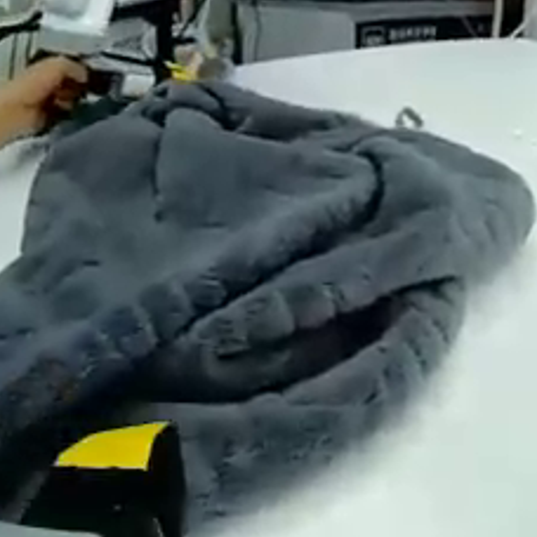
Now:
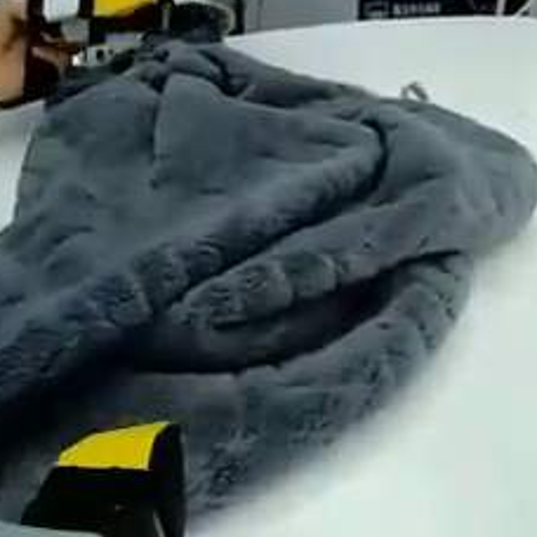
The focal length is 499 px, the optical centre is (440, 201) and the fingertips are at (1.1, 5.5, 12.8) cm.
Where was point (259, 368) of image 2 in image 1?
[263, 395]
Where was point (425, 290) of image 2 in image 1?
[420, 316]
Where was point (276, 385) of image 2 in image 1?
[279, 406]
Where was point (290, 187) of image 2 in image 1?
[289, 219]
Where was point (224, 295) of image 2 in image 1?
[229, 326]
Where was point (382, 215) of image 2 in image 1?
[379, 246]
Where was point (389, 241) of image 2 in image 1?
[386, 270]
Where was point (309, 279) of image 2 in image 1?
[309, 309]
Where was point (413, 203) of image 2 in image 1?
[408, 233]
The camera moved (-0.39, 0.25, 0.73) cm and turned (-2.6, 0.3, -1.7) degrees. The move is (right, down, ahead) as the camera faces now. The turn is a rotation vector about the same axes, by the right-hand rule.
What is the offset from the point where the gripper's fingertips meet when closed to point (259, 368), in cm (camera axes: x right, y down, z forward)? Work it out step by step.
Match in image 1: (263, 395)
Lens distortion: too large to triangulate
Depth ≈ 14.4 cm
Right of the camera ≈ -5.7 cm
Down from the camera ≈ 5.2 cm
Offset = (right, down, depth) - fingertips = (-5.7, 5.2, 14.4) - (1.1, 5.5, 12.8) = (-6.8, -0.3, 1.6) cm
Would the fingertips close on that exact spot? no
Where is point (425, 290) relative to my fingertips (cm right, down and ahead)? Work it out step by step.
Match in image 1: (420, 316)
Lens distortion: small
With the camera's turn undone = (420, 316) rotated by (2.6, -0.3, 1.7) degrees = (415, 292)
Shift in x = 415 - 425 = -10 px
Pixels from centre = 415 - 440 = -25 px
Depth = (focal length · move right - pixels from centre · move ahead) / shift = (499 · (-0.39) - (-25) · 0.73) / (-10) = (-194.61 - (-18.25)) / (-10) = -176.36 / (-10) = 17.6 cm
Right of the camera = (x - centre x) · depth / focal length = (425 - 440) · 17.6 / 499 = -0.5 cm
Down from the camera = (y - centre y) · depth / focal length = (290 - 201) · 17.6 / 499 = 3.1 cm
Offset = (right, down, depth) - fingertips = (-0.5, 3.1, 17.6) - (1.1, 5.5, 12.8) = (-1.6, -2.4, 4.8) cm
Would the fingertips close on that exact spot? no
